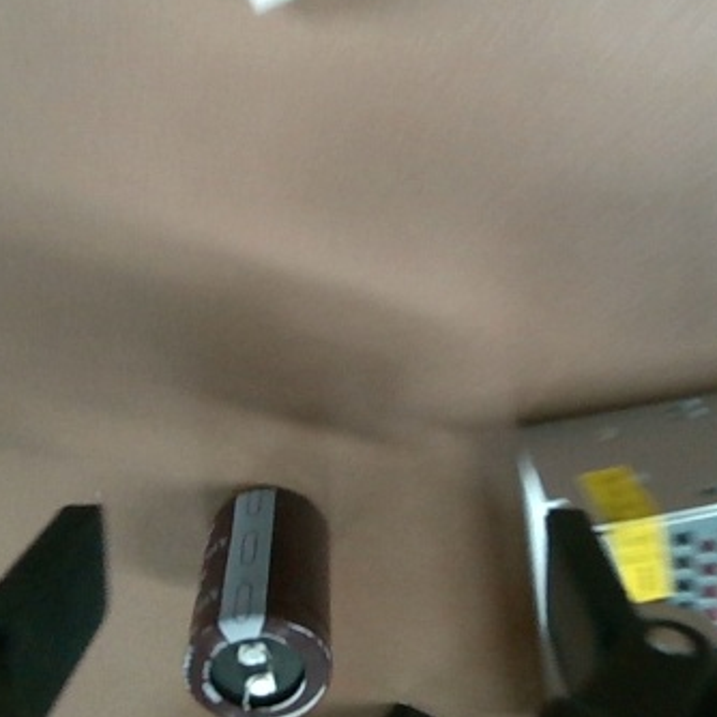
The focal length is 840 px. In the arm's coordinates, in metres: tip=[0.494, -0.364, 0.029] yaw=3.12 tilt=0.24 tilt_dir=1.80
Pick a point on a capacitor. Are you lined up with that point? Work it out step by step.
Capacitor: at (256, 668)
Where the gripper would land: (323, 458)
Gap right in the image ~ -0.015 m
Gap up in the image ~ -0.021 m
Image right, in the arm's axes = (cos(yaw), sin(yaw)) = (cos(3.12), sin(3.12)) = (-1.000, 0.022)
Image up, in the arm's axes = (-sin(yaw), cos(yaw)) = (-0.022, -1.000)
Move = gap right * image right + gap up * image up = -0.015 * (-1.000, 0.022) + (-0.021) * (-0.022, -1.000) = (0.015, 0.021) m
New position = tip + move = (0.494, -0.364) + (0.015, 0.021) = (0.509, -0.343) m
Length of the move = sqrt(0.015**2 + 0.021**2) = 0.026 m
Lined up (within 0.02 m)? 0.026 >= 0.02, so no
